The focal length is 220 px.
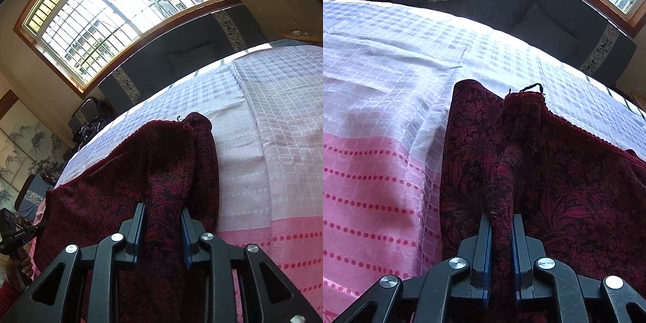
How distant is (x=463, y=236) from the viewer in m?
0.13

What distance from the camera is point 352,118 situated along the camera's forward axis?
177mm

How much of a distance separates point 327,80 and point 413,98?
11.0 cm

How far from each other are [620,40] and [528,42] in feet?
2.20

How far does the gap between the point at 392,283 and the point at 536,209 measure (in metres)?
0.10

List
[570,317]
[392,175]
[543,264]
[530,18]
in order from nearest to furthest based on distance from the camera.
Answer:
[570,317] < [543,264] < [392,175] < [530,18]

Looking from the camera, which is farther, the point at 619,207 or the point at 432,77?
the point at 432,77

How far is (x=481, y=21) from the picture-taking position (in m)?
1.05

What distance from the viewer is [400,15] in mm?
363

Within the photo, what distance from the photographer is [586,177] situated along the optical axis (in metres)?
0.17

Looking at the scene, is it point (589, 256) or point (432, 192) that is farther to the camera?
point (432, 192)

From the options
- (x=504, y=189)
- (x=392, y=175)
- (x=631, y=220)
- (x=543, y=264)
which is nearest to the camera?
(x=543, y=264)

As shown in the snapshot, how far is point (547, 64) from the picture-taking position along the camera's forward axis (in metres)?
0.47

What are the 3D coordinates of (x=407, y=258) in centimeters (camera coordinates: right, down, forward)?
(-4.5, 5.6, 11.6)

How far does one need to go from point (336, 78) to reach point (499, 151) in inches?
8.21

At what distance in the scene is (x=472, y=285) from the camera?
0.222 feet

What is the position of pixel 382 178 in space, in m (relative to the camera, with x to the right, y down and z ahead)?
(-0.072, 0.011, 0.146)

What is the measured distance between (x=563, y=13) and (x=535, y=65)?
0.93 meters

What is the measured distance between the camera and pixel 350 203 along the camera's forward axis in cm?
13.8

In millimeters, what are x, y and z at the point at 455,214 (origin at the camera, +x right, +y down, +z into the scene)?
(-19, 34, 140)

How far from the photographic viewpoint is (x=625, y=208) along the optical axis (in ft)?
0.56

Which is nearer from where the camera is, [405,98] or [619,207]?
[619,207]

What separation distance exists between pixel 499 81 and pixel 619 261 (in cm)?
28.6
